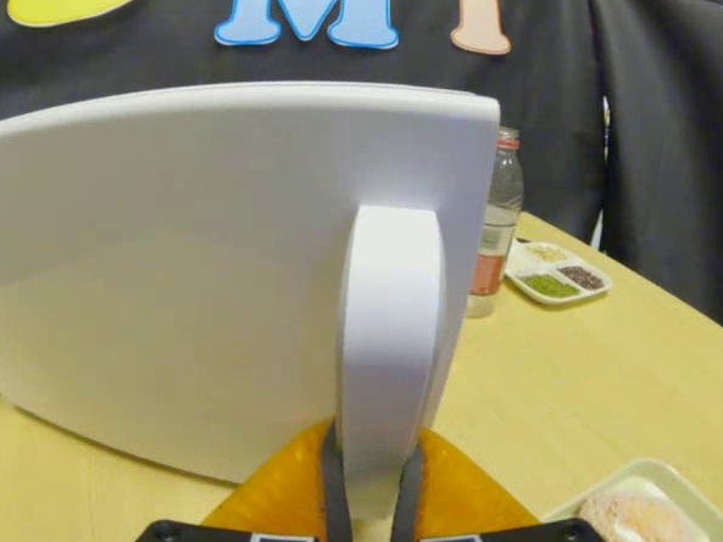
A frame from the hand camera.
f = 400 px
I need the actual distance from the light wooden table at (565, 392) to the surface at (271, 534), not the on-screen one. A rough figure will do. -> ~35 cm
At what distance from the camera does the light wooden table at (565, 392) appear? A rough figure will do. -> ~33 cm
Please tell me the depth of the surface at (643, 376) as seen from the camera. A rough figure will do. -> ~33 cm
Find the depth of the white box-shaped microwave oven at (199, 271). A rough figure will do. -> ~12 cm
What's the distance from my viewpoint to the surface at (203, 76)? A rough figure will do. -> ~57 cm
